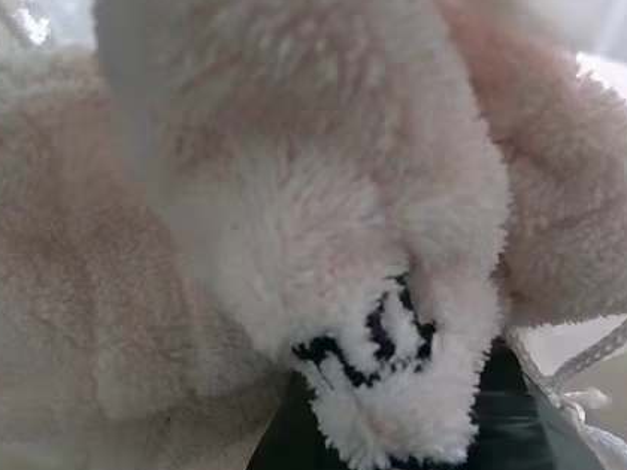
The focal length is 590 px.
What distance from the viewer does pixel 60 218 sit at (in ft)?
0.254

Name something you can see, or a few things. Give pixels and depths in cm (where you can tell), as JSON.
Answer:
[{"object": "thin white cord", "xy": [606, 352]}, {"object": "towel", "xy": [309, 218], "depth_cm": 5.5}]

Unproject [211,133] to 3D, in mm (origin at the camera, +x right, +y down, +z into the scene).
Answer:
(-10, -10, 59)

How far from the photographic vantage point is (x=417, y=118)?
56 mm

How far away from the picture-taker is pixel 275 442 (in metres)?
0.063

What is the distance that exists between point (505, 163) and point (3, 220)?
61 millimetres

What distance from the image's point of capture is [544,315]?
0.074 metres

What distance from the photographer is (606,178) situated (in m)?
0.063

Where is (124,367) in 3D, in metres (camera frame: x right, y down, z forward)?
(-0.025, 0.018, 0.079)

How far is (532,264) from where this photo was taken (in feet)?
0.226

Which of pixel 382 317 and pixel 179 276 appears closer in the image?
pixel 382 317

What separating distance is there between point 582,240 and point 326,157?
0.033 metres

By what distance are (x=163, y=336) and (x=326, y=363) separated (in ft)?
0.102

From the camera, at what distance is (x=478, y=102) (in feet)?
0.208

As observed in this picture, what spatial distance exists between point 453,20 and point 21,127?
5.5cm

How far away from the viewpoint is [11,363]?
0.077m

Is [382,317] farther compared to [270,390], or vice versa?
[270,390]
